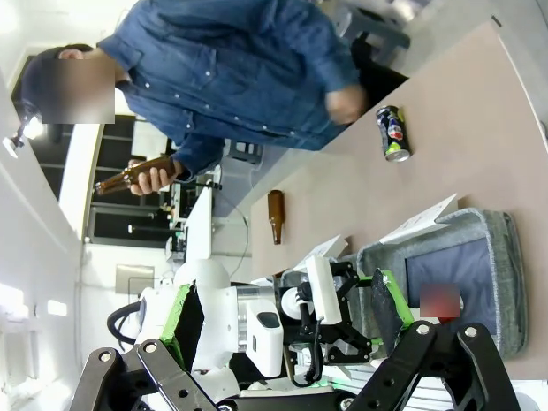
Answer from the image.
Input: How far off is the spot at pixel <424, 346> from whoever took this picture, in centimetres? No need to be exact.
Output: 9 cm.
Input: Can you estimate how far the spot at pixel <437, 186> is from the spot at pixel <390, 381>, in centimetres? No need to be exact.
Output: 55 cm.
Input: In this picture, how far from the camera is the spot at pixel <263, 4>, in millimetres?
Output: 643 mm.
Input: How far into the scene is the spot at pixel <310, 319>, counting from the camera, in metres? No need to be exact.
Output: 0.37 m.
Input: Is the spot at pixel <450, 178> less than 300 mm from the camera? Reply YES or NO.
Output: NO.
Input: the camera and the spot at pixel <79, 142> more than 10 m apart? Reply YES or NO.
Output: NO.
